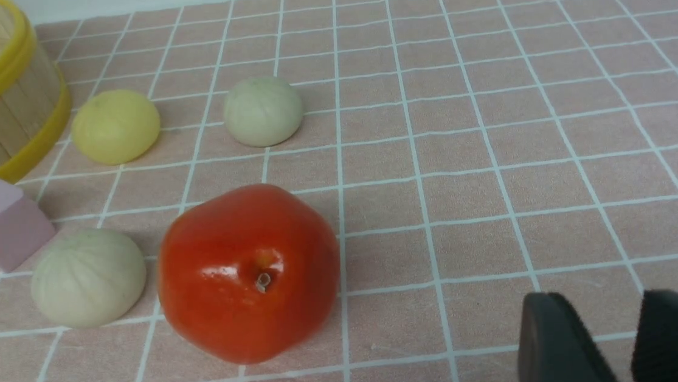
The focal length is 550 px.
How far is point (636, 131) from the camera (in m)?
0.350
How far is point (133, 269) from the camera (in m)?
0.280
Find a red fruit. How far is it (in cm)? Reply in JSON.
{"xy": [247, 272], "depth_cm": 21.2}
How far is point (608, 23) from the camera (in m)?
0.444
